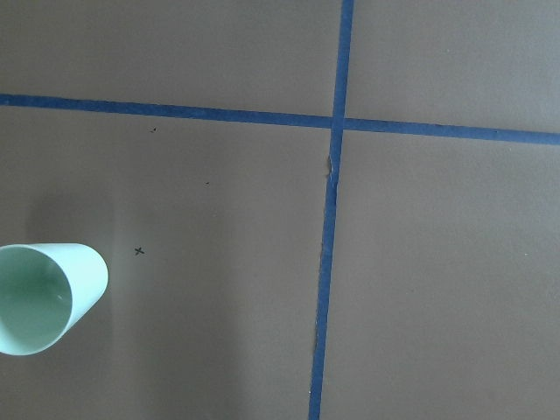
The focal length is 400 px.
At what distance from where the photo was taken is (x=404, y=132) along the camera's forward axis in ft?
1.155

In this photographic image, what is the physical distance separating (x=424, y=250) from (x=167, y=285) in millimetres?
229

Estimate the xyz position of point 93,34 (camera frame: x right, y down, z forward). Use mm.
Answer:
(-161, -149, 345)

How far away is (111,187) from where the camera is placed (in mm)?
352

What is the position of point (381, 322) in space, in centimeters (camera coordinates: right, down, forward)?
(9.0, 10.1, 36.0)

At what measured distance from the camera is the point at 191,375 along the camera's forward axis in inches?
14.22

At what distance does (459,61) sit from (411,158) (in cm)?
9.3

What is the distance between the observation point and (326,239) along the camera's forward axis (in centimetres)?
35.6

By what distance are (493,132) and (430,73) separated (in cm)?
7.5

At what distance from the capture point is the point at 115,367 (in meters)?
0.360

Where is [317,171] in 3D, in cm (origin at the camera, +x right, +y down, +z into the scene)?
(3.2, -3.2, 35.3)

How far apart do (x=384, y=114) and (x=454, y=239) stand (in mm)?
126

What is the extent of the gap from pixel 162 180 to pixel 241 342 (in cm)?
15.9

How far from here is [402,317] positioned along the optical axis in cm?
36.0

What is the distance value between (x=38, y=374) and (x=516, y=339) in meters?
0.429

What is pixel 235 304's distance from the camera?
14.11 inches

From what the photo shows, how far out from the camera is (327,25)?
13.65 inches

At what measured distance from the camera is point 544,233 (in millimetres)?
358
